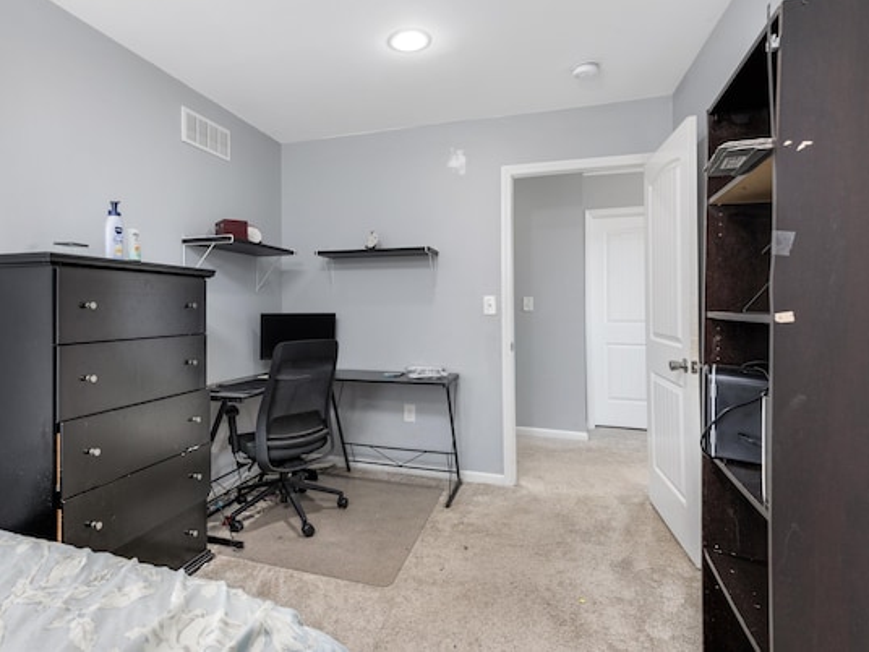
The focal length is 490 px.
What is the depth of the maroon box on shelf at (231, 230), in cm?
286.7
